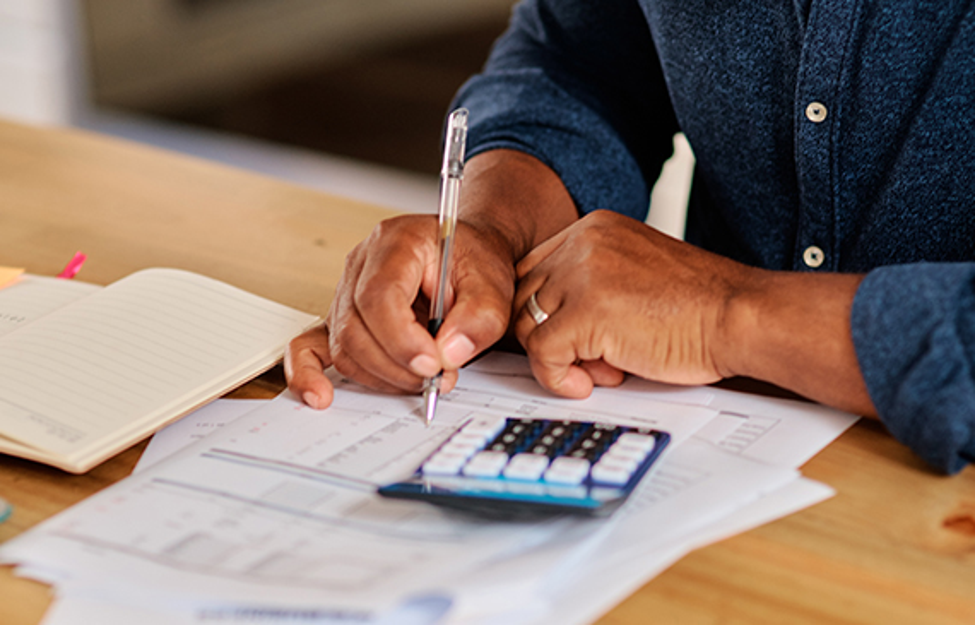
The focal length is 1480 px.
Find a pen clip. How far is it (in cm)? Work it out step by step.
Location: (455, 144)
Endpoints: (450, 177), (459, 108)
Size in pixels = √((459 - 450)² + (177 - 108)²) = 70 px
True size ≈ 3.1 cm
Distance from the camera = focal length × true size / size in pixels = 1480 × 3.1 / 70 = 65.5 cm
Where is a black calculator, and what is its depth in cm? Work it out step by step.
Location: (534, 468)
Endpoints: (380, 488), (657, 458)
Size in pixels = √((657 - 380)² + (488 - 458)²) = 279 px
True size ≈ 11.0 cm
Distance from the camera = focal length × true size / size in pixels = 1480 × 11.0 / 279 = 58.4 cm
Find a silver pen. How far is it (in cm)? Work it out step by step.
Location: (447, 238)
Endpoints: (426, 423), (460, 108)
Size in pixels = √((460 - 426)² + (423 - 108)²) = 317 px
True size ≈ 14.2 cm
Distance from the camera = focal length × true size / size in pixels = 1480 × 14.2 / 317 = 66.3 cm
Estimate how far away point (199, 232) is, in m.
0.892
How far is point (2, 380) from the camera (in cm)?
65.8
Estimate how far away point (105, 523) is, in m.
0.569
